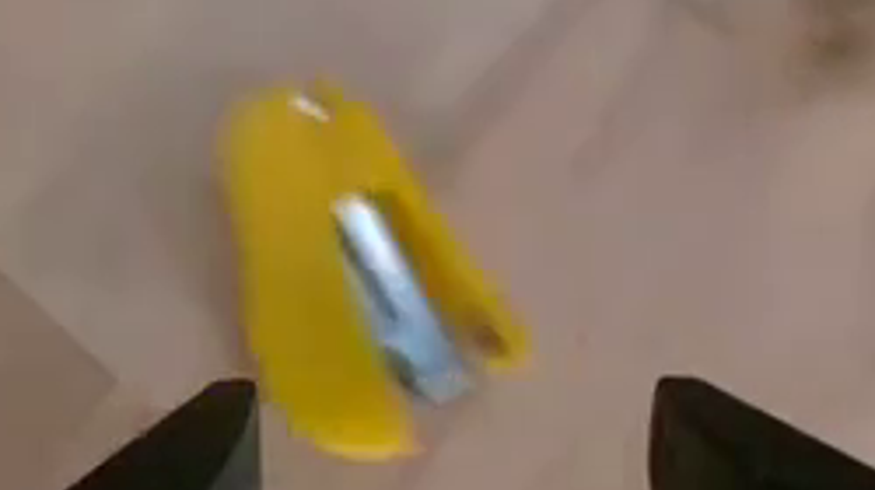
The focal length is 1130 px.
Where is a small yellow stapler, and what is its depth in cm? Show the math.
Position in the image: (351, 320)
Edges: (229, 128), (424, 397)
Size in pixels = sqrt((424 - 229)**2 + (397 - 128)**2) = 332 px
Real size ~ 3.8 cm
Depth = focal length * real size / size in pixels = 1130 * 3.8 / 332 = 12.9 cm
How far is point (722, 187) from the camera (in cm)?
14.3
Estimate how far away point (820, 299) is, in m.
0.142
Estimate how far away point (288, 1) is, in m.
0.140
